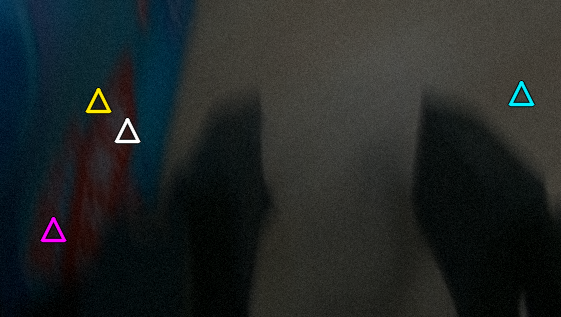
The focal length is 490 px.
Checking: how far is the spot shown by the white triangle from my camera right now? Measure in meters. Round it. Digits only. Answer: 0.10
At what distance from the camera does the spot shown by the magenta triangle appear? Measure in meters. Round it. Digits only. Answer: 0.07
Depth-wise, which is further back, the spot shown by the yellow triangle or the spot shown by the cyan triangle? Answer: spot shown by the cyan triangle
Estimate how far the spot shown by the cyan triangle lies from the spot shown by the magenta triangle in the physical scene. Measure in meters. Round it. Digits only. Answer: 0.11
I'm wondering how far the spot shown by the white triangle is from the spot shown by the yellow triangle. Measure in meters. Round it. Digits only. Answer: 0.01
